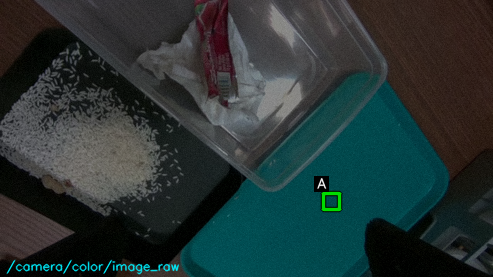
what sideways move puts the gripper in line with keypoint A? For keypoint A: 0.139 m to the right.
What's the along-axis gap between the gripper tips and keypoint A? 0.256 m in the pointing direction.
